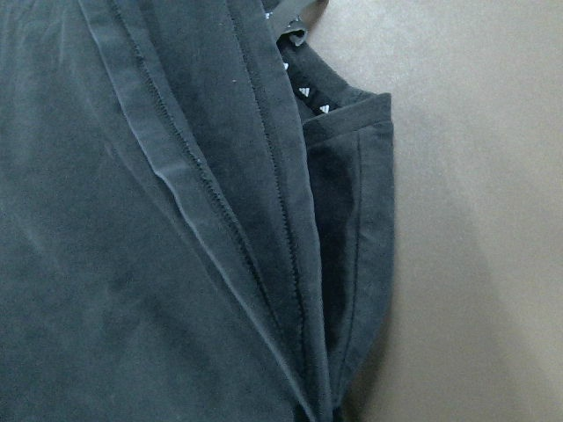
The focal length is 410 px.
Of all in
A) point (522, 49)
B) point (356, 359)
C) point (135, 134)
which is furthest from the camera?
point (135, 134)

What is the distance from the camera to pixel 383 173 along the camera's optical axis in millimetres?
214

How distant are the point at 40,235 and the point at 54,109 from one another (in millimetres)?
88

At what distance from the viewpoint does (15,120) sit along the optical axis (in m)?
0.28

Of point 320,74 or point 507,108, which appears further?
point 320,74

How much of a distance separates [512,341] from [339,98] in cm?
15.0

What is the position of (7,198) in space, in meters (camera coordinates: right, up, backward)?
(-0.181, 0.008, -0.267)

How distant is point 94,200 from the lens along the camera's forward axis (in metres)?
0.25

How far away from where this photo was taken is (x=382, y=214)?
0.21 meters

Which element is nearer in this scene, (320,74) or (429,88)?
(429,88)

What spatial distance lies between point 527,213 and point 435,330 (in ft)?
0.23

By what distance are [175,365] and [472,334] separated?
14.4 cm

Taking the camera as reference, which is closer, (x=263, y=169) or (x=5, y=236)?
(x=263, y=169)

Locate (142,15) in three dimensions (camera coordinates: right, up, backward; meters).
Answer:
(-0.093, 0.129, -0.269)

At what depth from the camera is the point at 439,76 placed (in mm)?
218

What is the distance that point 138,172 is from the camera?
24.2 cm

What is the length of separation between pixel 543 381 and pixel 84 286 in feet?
0.78

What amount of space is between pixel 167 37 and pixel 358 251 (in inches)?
7.14

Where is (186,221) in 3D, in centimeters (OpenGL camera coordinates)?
(-5.1, -0.6, -21.3)

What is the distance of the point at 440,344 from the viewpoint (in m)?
0.19

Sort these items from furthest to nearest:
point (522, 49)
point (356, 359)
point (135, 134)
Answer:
1. point (135, 134)
2. point (522, 49)
3. point (356, 359)

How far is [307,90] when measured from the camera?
240mm

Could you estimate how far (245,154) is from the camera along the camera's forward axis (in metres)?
0.22
